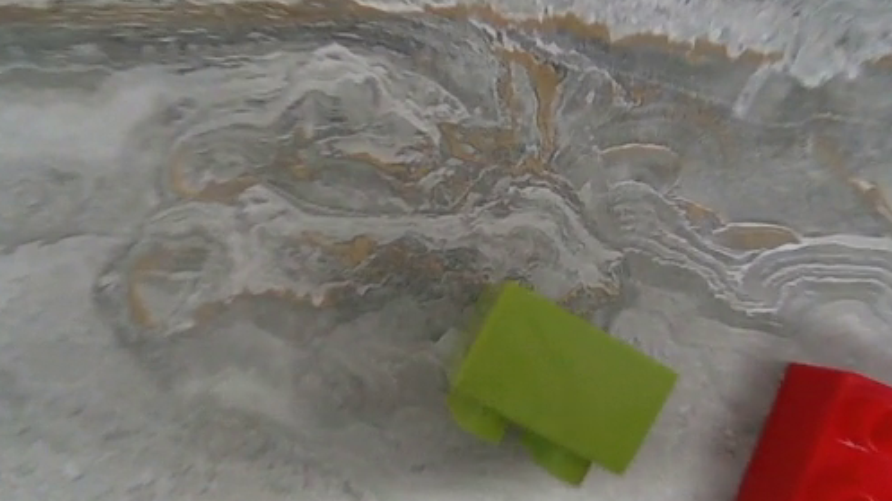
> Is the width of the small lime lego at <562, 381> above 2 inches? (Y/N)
N
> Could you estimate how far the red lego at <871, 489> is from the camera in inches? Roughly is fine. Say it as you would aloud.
five inches
